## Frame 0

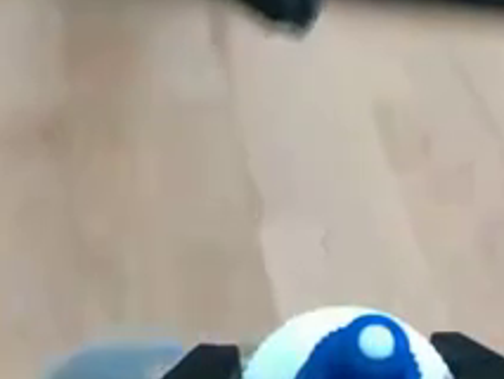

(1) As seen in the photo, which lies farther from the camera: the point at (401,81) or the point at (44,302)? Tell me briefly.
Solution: The point at (401,81), I'd say.
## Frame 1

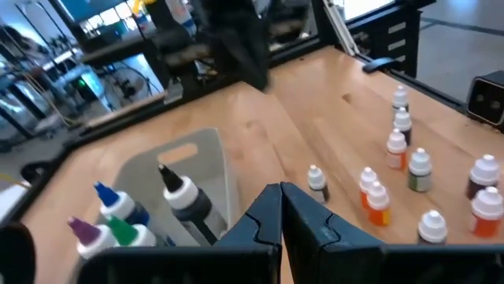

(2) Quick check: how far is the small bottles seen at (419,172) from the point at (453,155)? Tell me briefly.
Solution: It's about 7.2cm.
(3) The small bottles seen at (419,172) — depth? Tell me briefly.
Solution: That's 24.2cm.
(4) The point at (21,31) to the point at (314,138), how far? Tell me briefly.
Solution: Somewhere around 496.8cm.
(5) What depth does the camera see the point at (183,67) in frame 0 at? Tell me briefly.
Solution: Around 47.4cm.
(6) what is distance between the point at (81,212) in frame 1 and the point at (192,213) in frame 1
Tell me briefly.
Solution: Approximately 34.1cm.
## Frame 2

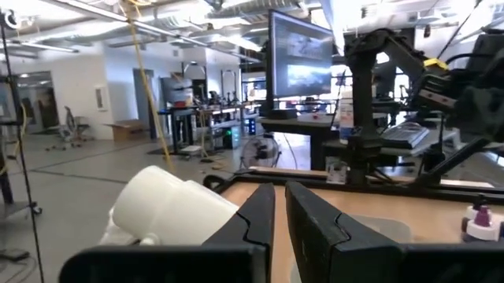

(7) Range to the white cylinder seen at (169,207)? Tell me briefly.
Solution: Maybe 30.1cm.
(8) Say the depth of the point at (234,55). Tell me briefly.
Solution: 544.5cm, roughly.
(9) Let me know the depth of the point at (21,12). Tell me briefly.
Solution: Looks like 480.1cm.
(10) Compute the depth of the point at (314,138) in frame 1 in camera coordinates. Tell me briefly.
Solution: I'd estimate 38.2cm.
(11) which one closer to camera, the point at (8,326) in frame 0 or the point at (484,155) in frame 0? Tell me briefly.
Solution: It looks like the point at (8,326) in frame 0 is nearer.
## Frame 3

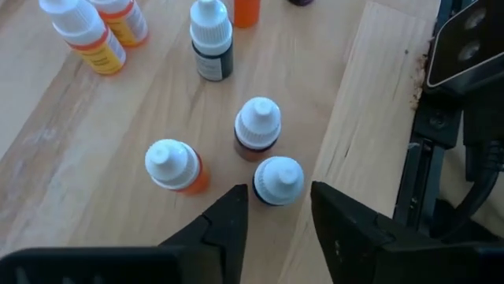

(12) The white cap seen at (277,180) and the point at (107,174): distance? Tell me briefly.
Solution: That's roughly 8.8cm.
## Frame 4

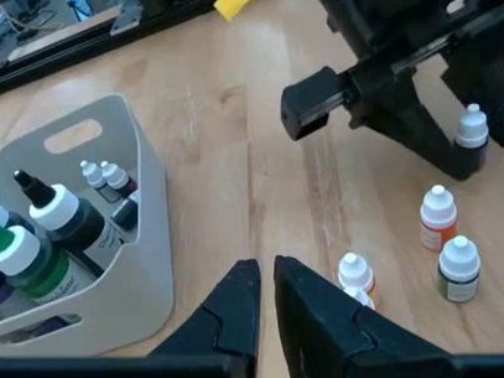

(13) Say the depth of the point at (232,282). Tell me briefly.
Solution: Roughly 8.7cm.
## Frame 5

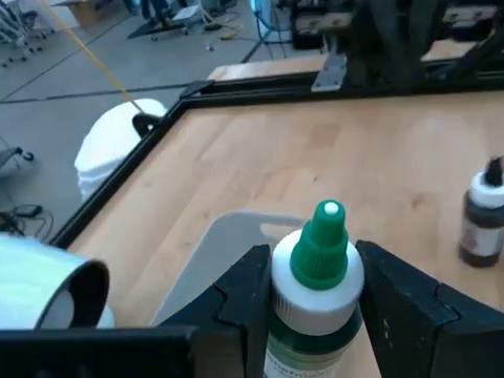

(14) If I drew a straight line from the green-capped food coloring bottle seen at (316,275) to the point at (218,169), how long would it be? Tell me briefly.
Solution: That's roughly 46.5cm.
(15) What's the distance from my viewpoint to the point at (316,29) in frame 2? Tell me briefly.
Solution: 159.8cm from the camera.
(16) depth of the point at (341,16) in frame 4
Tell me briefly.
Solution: It's roughly 25.4cm from the lens.
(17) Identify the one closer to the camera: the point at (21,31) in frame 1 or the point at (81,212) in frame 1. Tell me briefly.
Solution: The point at (81,212) in frame 1, it seems.
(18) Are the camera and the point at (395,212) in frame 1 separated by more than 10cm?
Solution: yes
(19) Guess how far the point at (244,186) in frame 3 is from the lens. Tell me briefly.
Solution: About 10.2cm.
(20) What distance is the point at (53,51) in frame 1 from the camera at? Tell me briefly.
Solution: Its depth is about 390.4cm.
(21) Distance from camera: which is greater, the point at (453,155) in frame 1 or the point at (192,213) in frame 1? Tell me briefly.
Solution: The point at (453,155) in frame 1, I'd say.
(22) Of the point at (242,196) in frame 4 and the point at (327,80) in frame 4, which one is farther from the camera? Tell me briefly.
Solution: It would be the point at (242,196) in frame 4.
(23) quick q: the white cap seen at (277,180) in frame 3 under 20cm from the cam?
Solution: yes
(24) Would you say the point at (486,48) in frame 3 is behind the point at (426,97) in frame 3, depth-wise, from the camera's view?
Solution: no
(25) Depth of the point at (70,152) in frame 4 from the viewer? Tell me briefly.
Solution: That's 36.9cm.
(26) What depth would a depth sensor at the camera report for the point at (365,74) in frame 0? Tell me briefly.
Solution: About 51.6cm.
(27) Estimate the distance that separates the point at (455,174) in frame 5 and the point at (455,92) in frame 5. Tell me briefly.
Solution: Around 17.4cm, point to point.
